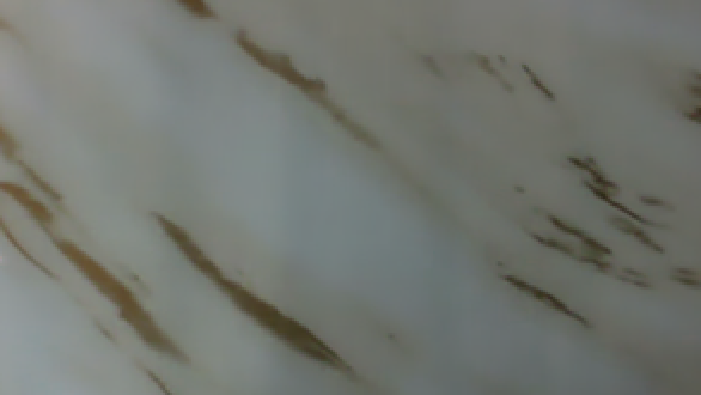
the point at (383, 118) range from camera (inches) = 12.5
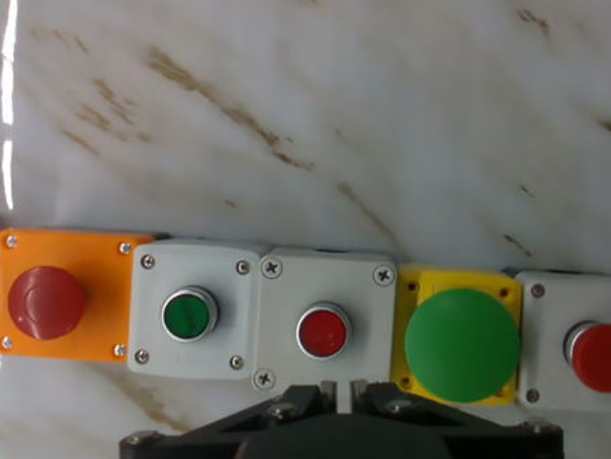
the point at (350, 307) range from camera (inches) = 12.9
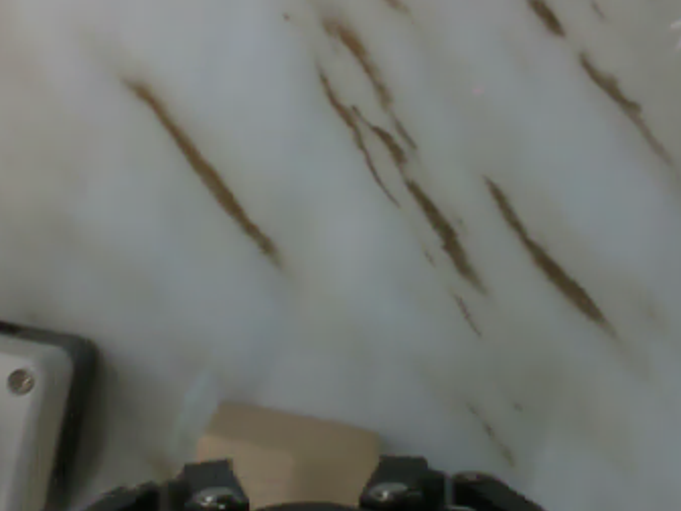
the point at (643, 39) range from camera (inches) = 13.6
